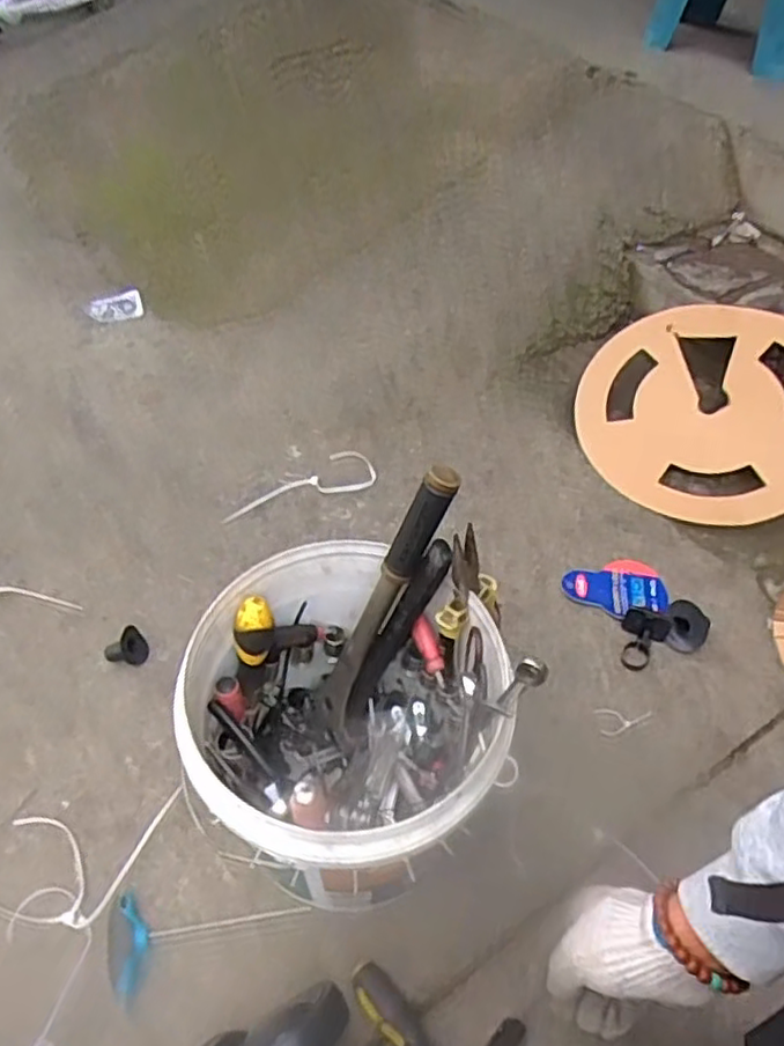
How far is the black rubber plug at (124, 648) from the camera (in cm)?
89.3
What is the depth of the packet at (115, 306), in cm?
133.3
